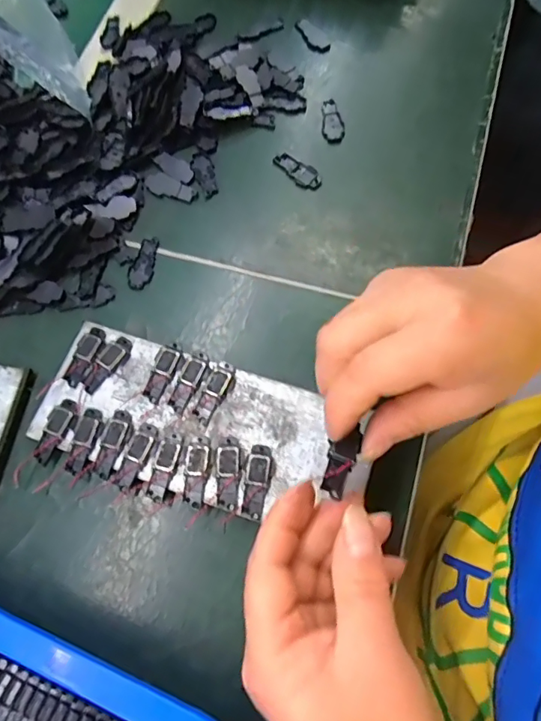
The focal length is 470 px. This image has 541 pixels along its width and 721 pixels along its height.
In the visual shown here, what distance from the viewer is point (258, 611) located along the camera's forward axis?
0.615ft

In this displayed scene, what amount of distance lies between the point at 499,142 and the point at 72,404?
2.065 feet

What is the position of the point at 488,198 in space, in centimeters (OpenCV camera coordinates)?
(31.7, -23.5, 68.7)

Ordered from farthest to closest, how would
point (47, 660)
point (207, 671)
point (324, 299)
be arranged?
point (324, 299), point (207, 671), point (47, 660)

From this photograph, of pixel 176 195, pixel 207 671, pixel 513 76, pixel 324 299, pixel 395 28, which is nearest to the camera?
pixel 207 671

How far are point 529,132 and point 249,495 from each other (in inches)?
24.08

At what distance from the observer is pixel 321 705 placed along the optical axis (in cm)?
16.7

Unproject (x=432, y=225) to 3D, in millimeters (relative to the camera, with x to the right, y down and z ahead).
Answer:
(112, -94, 328)

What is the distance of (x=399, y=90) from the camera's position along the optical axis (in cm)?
37.0

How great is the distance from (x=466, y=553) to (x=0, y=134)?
437 millimetres

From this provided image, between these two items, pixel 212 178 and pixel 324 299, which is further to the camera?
pixel 212 178

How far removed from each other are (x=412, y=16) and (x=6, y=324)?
0.403m

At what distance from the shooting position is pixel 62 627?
0.250 meters

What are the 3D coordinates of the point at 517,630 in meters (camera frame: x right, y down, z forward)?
(0.118, 0.129, 0.226)

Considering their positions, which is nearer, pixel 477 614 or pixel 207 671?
pixel 207 671

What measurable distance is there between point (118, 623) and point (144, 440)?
0.313 feet

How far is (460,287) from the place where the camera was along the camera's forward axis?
0.630 ft

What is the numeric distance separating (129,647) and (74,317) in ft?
0.650

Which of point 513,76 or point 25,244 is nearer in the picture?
point 25,244

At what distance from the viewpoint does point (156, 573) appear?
0.847ft

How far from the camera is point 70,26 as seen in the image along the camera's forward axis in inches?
16.87

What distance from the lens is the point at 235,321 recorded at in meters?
0.307

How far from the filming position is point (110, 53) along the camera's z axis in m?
0.399
